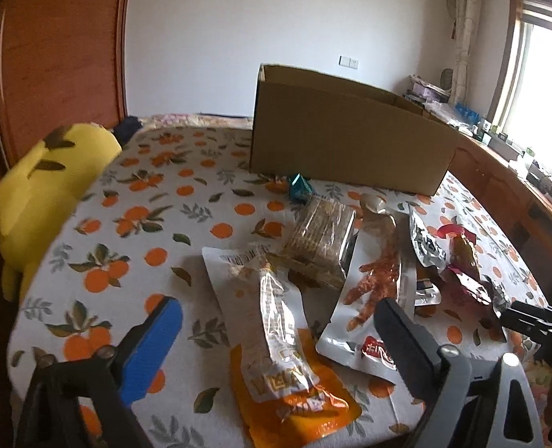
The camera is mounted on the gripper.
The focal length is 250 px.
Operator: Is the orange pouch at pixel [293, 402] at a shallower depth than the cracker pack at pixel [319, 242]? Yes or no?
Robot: Yes.
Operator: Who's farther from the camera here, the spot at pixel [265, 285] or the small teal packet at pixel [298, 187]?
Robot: The small teal packet at pixel [298, 187].
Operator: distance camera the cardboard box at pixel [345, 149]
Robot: ~0.291 metres.
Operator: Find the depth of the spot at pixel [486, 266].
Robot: ~0.241 metres.
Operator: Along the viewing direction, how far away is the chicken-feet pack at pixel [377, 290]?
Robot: ~0.168 metres.
